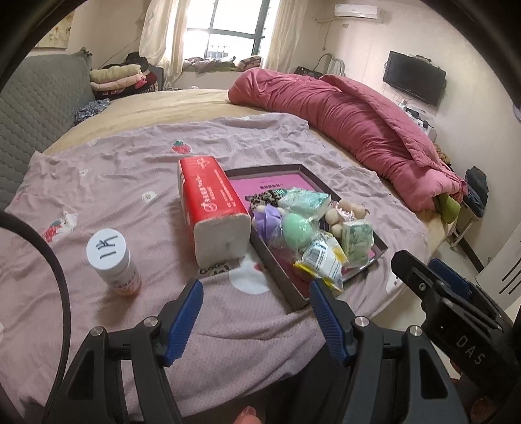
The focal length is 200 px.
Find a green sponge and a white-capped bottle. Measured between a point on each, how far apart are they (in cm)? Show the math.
Green sponge: at (296, 231), depth ~ 27.2 cm
White-capped bottle: at (112, 260), depth ~ 15.9 cm
Difference across the image ~ 20.0 cm
Depth difference = 27.2 - 15.9 = 11.3 cm
Straight-line distance = sqrt(difference across the image**2 + depth difference**2) = sqrt(20.0**2 + 11.3**2) = 23.0 cm
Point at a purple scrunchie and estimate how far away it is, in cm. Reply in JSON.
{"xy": [270, 217], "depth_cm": 29.2}
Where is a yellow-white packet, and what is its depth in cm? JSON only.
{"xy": [324, 260], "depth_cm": 24.0}
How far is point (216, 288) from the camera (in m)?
0.256
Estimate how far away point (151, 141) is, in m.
0.527
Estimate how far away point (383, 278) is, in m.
0.319
